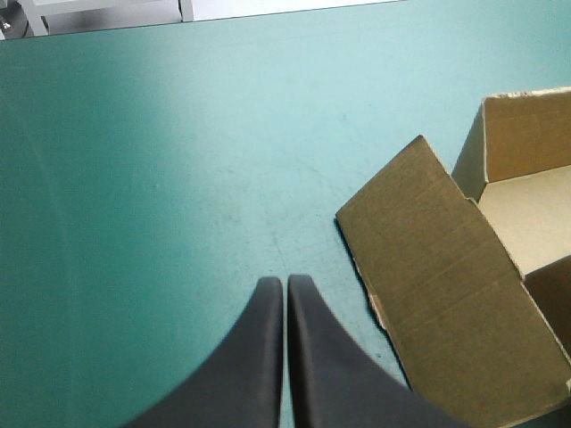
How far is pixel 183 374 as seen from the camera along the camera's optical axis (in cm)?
29.6

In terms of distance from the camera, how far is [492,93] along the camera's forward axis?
1.579ft

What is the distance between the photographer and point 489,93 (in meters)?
0.481

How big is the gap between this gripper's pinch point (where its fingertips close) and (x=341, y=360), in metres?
0.044

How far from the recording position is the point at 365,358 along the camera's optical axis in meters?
0.078

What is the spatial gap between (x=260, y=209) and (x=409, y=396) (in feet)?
1.042

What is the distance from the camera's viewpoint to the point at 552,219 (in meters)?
0.375

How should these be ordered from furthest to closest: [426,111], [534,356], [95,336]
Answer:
[426,111], [95,336], [534,356]

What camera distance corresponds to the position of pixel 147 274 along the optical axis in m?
0.342

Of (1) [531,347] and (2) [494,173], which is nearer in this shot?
(1) [531,347]

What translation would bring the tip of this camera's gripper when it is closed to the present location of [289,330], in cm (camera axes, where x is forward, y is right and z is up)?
(-1.8, 0.0, 0.0)

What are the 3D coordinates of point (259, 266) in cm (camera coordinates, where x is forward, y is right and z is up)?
(34.8, -1.8, -5.9)

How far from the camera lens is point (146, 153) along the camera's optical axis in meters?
0.420

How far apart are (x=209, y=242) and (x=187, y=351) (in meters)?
0.088

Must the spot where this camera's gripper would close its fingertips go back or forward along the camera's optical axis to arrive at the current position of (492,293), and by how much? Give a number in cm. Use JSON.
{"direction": "forward", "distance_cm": 12.7}

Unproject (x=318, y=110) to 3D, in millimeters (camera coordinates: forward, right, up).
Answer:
(462, 38, 86)

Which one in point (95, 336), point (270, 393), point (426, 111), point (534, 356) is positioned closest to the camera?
point (270, 393)

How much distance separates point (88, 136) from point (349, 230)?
26.8cm

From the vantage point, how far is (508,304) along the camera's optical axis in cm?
24.0

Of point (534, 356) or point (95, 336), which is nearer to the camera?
point (534, 356)

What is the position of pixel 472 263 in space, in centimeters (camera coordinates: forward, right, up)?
(25.8, 11.1, -4.2)

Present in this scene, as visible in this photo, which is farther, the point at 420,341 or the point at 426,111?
the point at 426,111

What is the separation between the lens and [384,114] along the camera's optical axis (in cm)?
45.9

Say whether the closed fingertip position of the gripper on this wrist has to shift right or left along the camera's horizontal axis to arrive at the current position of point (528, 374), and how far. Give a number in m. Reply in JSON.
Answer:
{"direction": "right", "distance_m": 0.125}

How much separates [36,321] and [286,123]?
0.905ft

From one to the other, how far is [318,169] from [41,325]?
0.829 feet

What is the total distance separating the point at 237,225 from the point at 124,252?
0.303 ft
